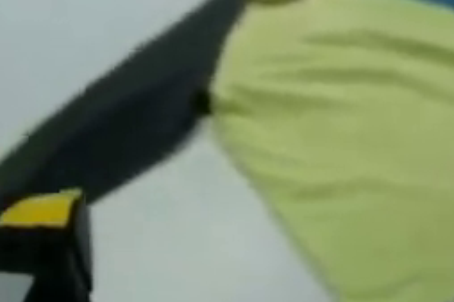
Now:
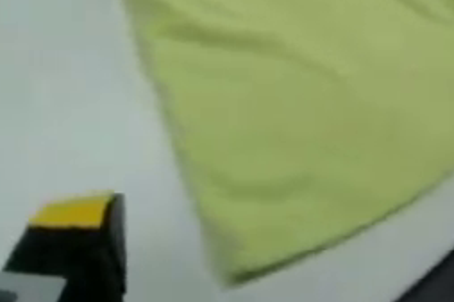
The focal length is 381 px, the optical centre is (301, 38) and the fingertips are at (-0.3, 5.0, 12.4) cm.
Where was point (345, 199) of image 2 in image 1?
[444, 281]
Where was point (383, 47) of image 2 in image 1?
[450, 155]
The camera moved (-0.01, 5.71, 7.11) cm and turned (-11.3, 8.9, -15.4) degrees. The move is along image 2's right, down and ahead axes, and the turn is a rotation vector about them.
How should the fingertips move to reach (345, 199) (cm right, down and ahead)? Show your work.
Same point in image 1: (444, 281)
Lens distortion: too large to triangulate
Depth by eye ≈ 17.6 cm
Right of the camera ≈ 2.2 cm
Down from the camera ≈ 8.0 cm
Offset = (right, down, depth) - fingertips = (2.2, 8.0, 17.6) - (-0.3, 5.0, 12.4) = (2.5, 3.0, 5.2) cm
Would closing now pinch that exact spot? no
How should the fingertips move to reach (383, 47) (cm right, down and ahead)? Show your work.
Same point in image 1: (450, 155)
Lens distortion: too large to triangulate
Depth by eye ≈ 26.1 cm
Right of the camera = (x - centre x) · depth / focal length = (383 - 301) · 26.1 / 381 = 5.6 cm
Down from the camera = (y - centre y) · depth / focal length = (47 - 38) · 26.1 / 381 = 0.6 cm
Offset = (right, down, depth) - fingertips = (5.6, 0.6, 26.1) - (-0.3, 5.0, 12.4) = (5.9, -4.4, 13.7) cm
Would closing now pinch that exact spot? no
